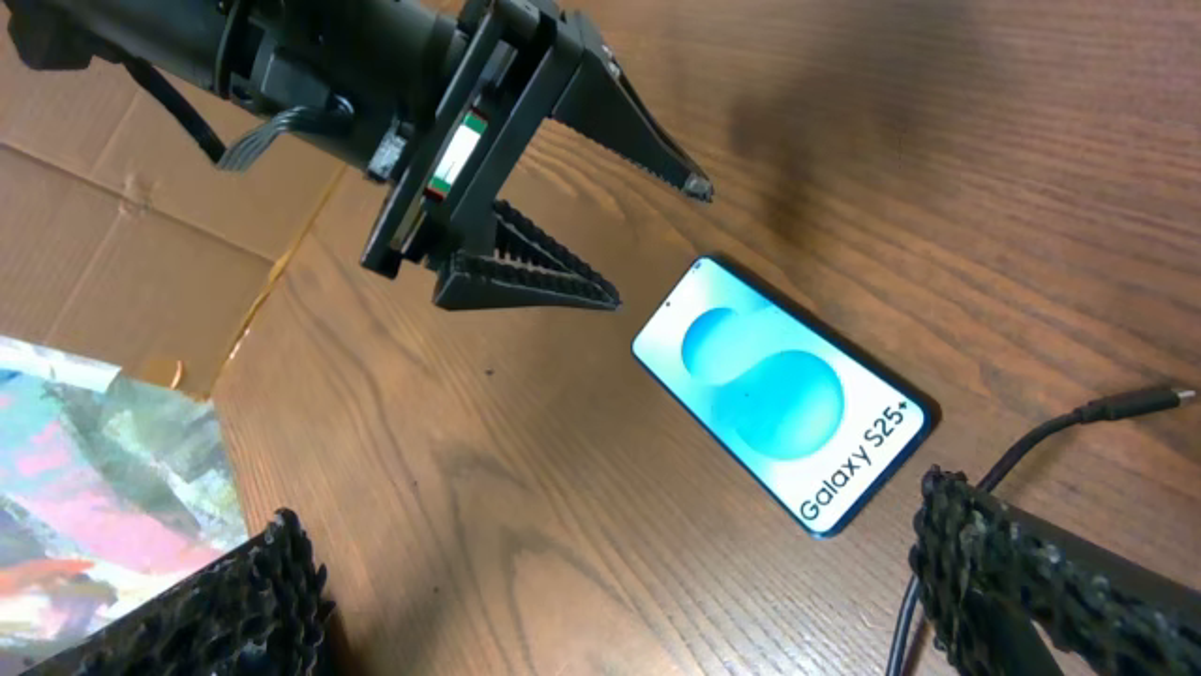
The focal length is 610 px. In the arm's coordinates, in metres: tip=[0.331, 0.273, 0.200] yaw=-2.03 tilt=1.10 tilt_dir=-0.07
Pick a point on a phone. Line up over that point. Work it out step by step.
Phone: pixel (815, 415)
Spot straight below the gripper: (902, 642)
Error right in the picture ≈ -0.014 m
Error up in the picture ≈ 0.094 m
Picture right, in the arm's axes = (cos(yaw), sin(yaw)) = (cos(-2.03), sin(-2.03)) = (-0.443, -0.896)
Picture up, in the arm's axes = (-sin(yaw), cos(yaw)) = (0.896, -0.443)
Move = error right × picture right + error up × picture up = -0.014 × (-0.443, -0.896) + 0.094 × (0.896, -0.443) = (0.090, -0.029) m
New position = tip + move = (0.331, 0.273) + (0.090, -0.029) = (0.421, 0.244) m
Length of the move = √(0.090² + (-0.029)²) = 0.095 m
Already lined up (within 0.02 m)? 0.095 ≥ 0.02, so no
